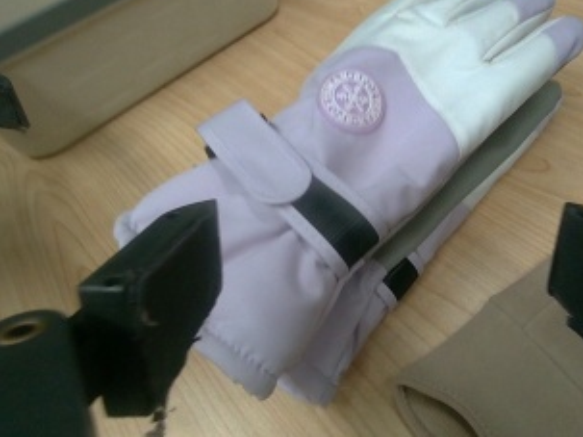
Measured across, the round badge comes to three centimetres.
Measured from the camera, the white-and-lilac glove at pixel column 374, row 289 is eighteen centimetres away.
